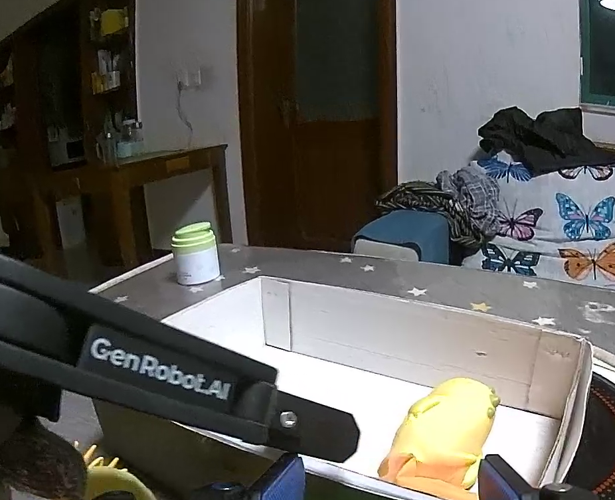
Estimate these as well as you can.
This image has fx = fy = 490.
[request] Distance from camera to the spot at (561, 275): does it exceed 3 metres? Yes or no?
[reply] No
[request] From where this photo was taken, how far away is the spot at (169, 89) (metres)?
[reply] 2.774 metres
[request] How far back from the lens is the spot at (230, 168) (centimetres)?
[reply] 266.3 centimetres
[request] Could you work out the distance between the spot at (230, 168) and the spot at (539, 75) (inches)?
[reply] 63.9 inches
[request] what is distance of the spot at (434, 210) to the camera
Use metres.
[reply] 1.607 metres
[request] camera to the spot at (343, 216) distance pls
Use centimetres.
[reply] 257.6 centimetres
